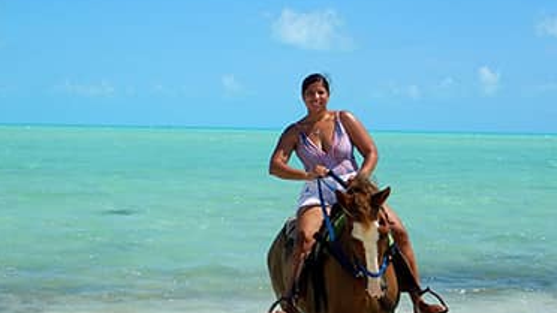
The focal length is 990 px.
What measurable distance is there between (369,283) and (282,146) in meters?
1.60

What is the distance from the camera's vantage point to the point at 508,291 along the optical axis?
1532 cm

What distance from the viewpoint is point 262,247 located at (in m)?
19.8

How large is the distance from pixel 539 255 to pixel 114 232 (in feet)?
30.7

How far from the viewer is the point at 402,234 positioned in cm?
757

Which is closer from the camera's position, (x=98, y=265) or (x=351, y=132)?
(x=351, y=132)

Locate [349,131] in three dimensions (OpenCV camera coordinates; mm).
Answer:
(577, -206, 8093)

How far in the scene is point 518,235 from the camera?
76.1 feet

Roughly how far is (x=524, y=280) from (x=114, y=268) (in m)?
6.92

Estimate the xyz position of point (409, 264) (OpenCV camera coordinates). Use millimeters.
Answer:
(1007, 829, 7627)

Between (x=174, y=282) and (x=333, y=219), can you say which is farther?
(x=174, y=282)

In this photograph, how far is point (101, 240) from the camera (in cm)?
2107

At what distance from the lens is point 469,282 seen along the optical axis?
16090 mm

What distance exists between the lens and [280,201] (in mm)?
32476

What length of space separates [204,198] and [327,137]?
2612 cm

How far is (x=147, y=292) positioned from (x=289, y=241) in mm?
6826

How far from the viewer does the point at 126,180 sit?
44.9 metres

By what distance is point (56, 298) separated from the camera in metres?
14.0

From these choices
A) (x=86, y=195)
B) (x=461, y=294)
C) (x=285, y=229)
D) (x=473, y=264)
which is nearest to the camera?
(x=285, y=229)

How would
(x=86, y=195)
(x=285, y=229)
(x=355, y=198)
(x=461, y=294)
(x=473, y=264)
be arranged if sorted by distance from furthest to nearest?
1. (x=86, y=195)
2. (x=473, y=264)
3. (x=461, y=294)
4. (x=285, y=229)
5. (x=355, y=198)

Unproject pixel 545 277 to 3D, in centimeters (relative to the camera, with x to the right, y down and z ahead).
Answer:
(455, 207, 1693)

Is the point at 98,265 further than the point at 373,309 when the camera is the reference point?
Yes

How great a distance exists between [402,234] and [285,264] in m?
1.23
